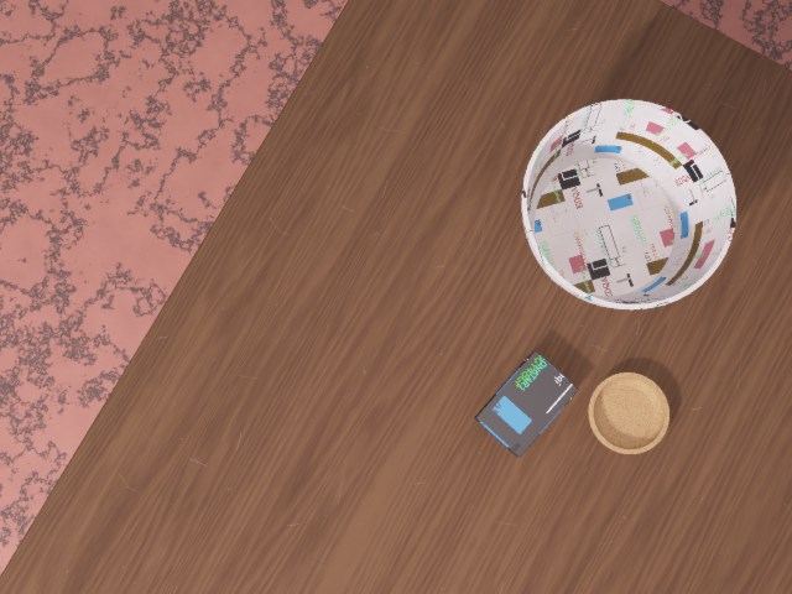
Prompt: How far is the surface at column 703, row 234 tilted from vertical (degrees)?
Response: 14°

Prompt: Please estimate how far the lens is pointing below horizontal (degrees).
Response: 81°

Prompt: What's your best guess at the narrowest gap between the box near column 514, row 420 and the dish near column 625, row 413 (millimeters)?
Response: 16 millimeters

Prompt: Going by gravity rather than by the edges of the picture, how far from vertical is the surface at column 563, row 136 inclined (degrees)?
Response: 11°

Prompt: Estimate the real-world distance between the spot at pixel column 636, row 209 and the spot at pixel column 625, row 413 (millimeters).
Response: 220 millimeters

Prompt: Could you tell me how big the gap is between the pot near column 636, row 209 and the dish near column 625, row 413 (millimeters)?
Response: 71 millimeters

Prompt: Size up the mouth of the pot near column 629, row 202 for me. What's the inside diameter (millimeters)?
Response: 200 millimeters

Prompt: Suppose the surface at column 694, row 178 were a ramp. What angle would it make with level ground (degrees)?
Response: 76°

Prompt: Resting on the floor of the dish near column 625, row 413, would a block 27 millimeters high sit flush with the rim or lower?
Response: no

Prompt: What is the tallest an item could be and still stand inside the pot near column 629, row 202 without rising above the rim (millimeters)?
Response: 104 millimeters

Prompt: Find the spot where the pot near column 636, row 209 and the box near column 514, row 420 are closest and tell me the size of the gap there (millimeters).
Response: 69 millimeters

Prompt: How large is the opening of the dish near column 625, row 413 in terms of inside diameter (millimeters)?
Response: 74 millimeters

